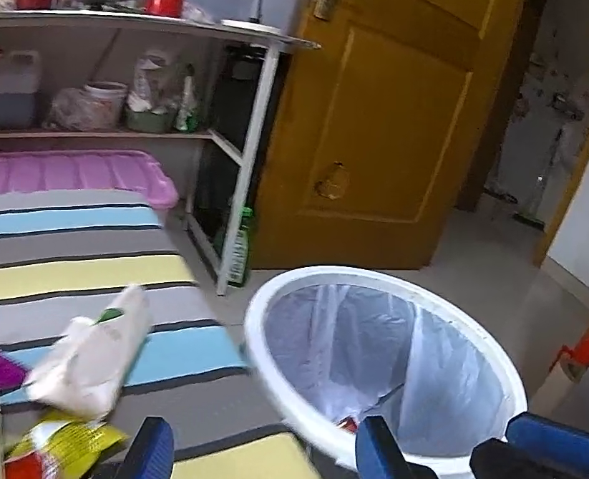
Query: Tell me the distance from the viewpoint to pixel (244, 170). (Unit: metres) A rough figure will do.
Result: approximately 1.10 metres
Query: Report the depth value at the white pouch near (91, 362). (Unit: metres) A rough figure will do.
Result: approximately 0.20 metres
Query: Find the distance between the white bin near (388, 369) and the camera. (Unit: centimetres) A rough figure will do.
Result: approximately 46 centimetres
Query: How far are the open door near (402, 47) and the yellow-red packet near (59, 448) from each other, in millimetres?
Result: approximately 1365 millimetres
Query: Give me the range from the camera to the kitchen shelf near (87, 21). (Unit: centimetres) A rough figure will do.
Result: approximately 80 centimetres
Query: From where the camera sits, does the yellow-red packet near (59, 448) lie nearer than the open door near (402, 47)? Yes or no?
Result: yes
